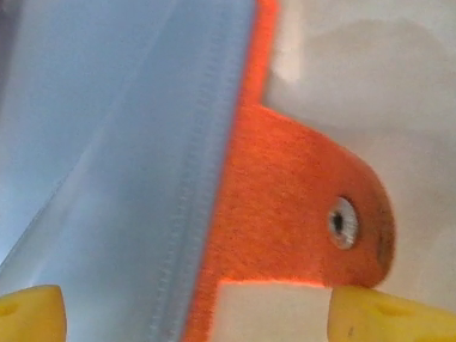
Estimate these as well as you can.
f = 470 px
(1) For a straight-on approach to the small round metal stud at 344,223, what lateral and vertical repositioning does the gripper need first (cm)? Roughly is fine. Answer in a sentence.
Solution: Getting the TCP in line with the small round metal stud at 344,223 takes 3 cm right and 1 cm up.
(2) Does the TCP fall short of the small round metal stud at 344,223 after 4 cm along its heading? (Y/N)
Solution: N
